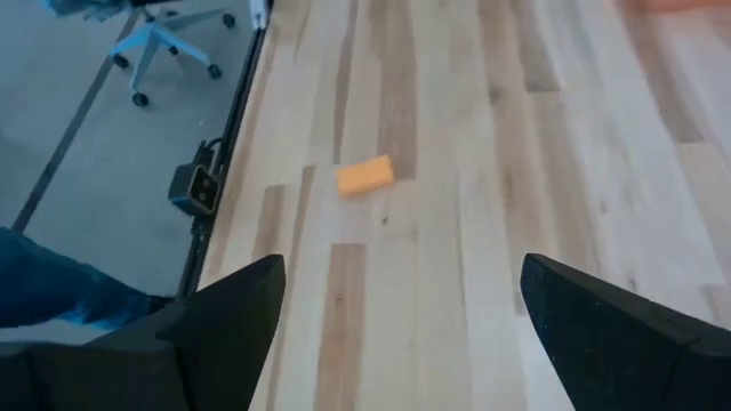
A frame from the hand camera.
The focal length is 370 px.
Measured across, the orange block at (361, 177) comes to 0.03m.
The orange block at (361, 177) sits 0.41m from the camera.
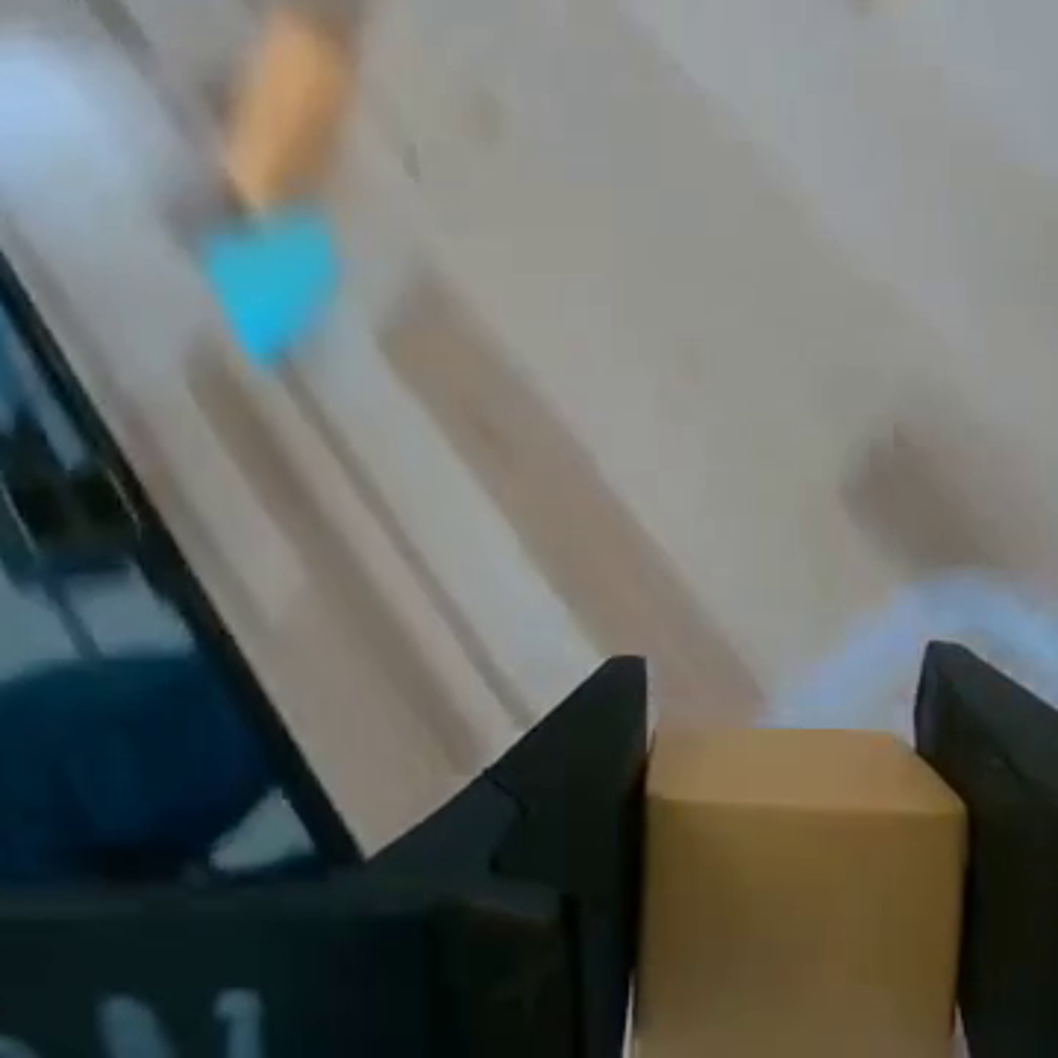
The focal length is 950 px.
Measured across, the light blue block at (268, 260) comes to 0.04m.
The light blue block at (268, 260) sits 0.33m from the camera.
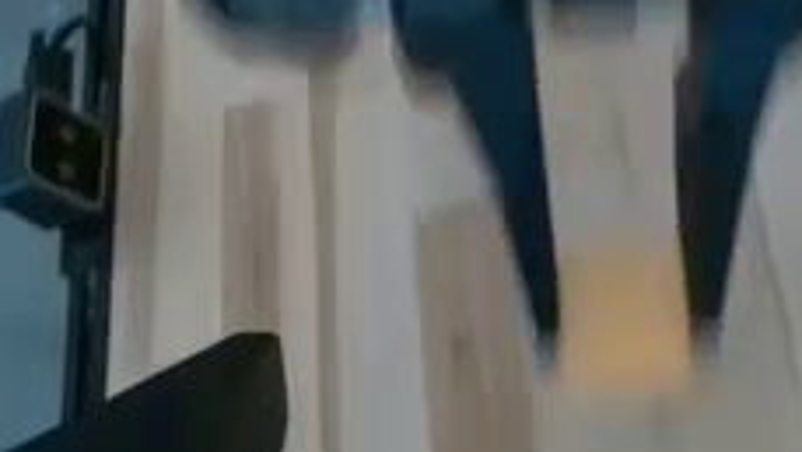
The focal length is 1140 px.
The orange block at (628, 355) sits 0.25m from the camera.
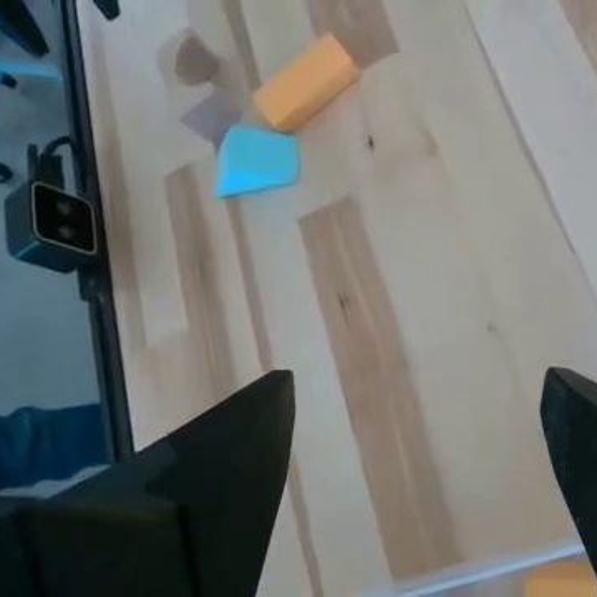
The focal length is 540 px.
The orange block at (320, 73) sits 0.32m from the camera.
